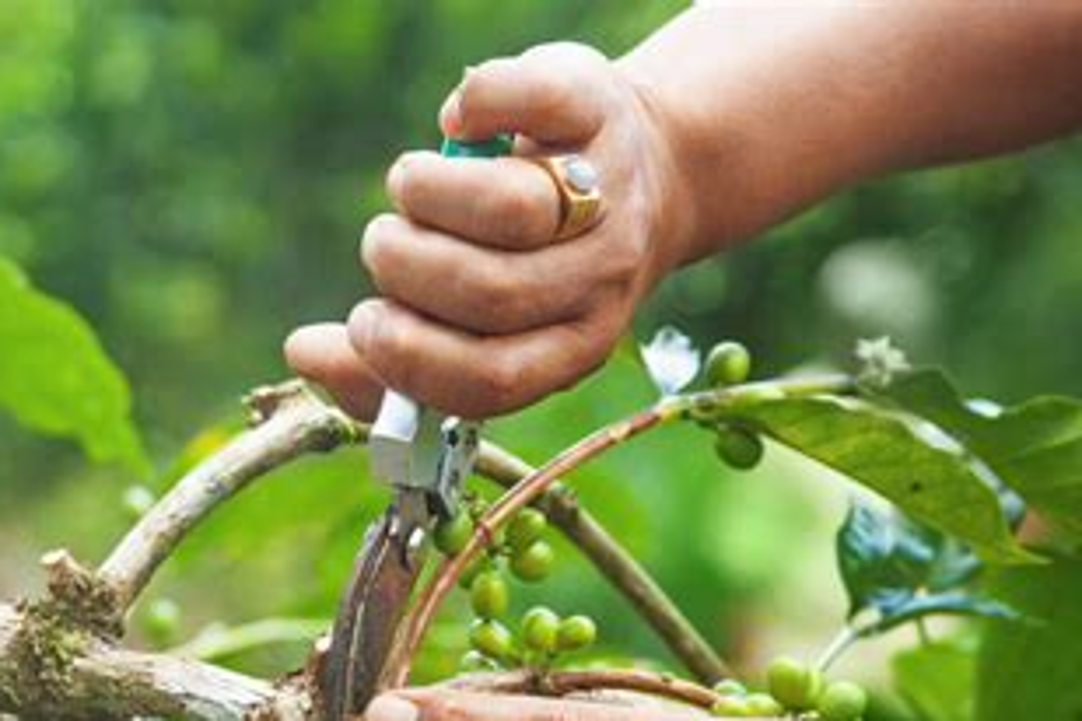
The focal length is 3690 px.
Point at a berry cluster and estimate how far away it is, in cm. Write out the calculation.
Location: (495, 596)
Edges: (467, 512), (537, 666)
Size in the image = sqrt((537 - 467)**2 + (666 - 512)**2) = 169 px
Real size ~ 5.0 cm
Distance from the camera = focal length * real size / size in the image = 3690 * 5.0 / 169 = 109.2 cm
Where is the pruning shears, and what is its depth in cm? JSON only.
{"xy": [400, 530], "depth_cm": 105.8}
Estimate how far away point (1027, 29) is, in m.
1.383
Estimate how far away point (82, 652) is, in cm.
100.5
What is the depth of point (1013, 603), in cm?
137.6
